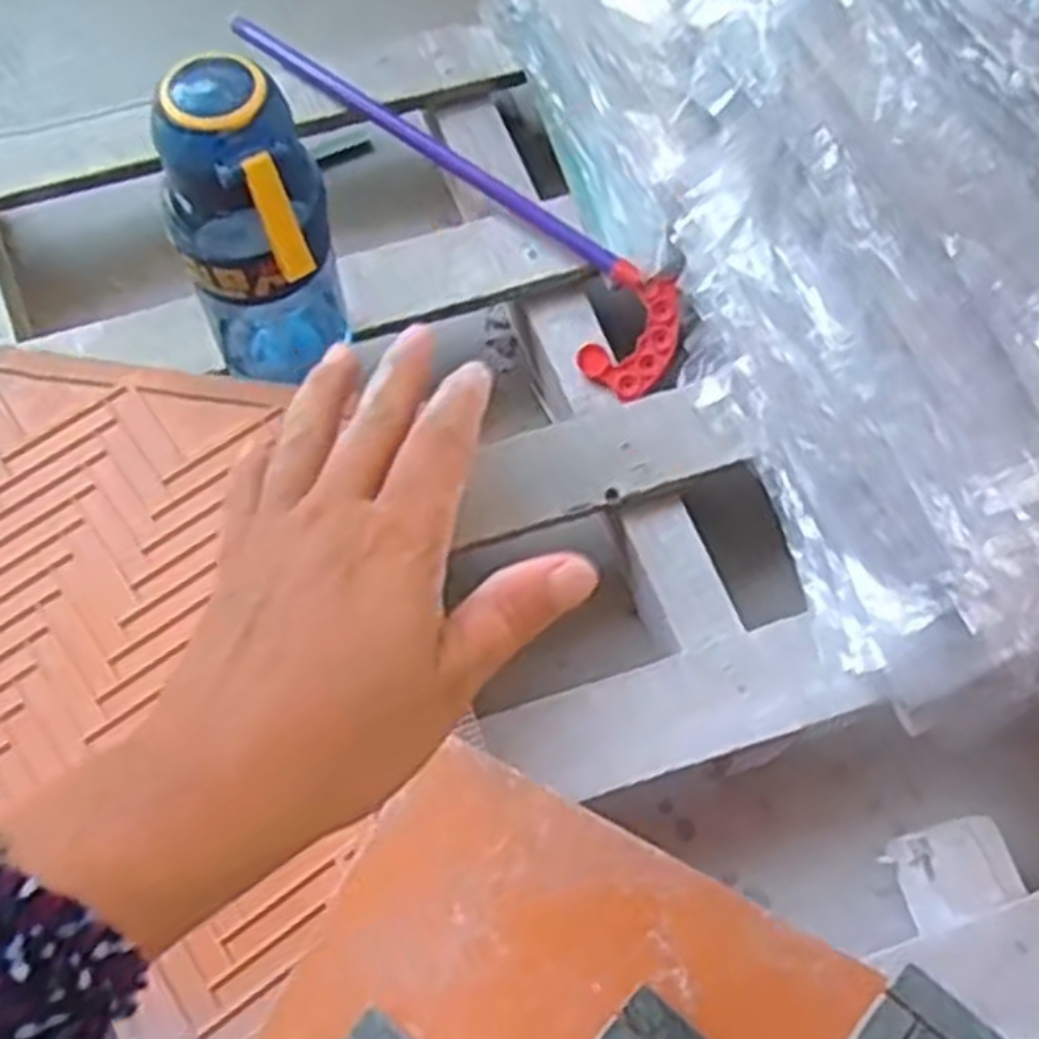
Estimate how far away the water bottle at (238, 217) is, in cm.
60.7
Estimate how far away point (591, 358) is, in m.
0.745
